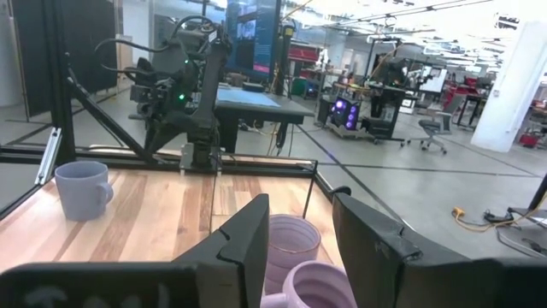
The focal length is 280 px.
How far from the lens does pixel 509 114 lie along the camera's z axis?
4.477 meters

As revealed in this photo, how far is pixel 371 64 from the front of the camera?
5.096m

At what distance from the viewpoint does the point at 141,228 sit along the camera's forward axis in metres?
0.544

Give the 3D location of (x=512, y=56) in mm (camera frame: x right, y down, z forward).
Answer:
(3762, -1574, 4334)

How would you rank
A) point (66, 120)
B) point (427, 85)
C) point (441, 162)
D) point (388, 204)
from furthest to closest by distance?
point (427, 85)
point (441, 162)
point (388, 204)
point (66, 120)

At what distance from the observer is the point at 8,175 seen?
672 millimetres

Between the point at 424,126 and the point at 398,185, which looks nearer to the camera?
the point at 398,185

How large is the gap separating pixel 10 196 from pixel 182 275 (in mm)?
800

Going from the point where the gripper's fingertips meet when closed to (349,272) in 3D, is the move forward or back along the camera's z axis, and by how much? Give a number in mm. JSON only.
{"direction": "back", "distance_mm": 21}

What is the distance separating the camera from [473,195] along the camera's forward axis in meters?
3.131

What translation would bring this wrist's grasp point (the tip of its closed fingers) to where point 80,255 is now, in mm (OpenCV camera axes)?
(-333, 147, 347)

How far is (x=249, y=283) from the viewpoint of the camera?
69mm

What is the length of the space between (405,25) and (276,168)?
5339mm

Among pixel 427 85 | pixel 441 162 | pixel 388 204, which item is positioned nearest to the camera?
pixel 388 204

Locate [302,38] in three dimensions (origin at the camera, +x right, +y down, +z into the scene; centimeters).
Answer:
(51.8, -217.7, 515.4)

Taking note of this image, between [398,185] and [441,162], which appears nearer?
[398,185]

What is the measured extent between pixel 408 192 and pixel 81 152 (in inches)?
117.55

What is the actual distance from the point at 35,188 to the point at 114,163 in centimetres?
18.4

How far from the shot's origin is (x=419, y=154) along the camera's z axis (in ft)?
14.076

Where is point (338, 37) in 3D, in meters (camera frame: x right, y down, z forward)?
(1.188, -2.209, 5.149)

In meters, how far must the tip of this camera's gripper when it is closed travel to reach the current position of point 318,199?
0.684

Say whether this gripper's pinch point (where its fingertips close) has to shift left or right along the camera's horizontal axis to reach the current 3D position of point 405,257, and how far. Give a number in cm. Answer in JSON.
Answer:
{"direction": "right", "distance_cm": 1.7}

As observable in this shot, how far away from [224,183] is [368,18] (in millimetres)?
5290

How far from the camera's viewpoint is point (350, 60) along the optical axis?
5167 mm

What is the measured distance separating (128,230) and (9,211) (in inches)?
9.09

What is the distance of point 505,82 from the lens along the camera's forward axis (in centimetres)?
443.1

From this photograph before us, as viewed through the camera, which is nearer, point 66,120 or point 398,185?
point 66,120
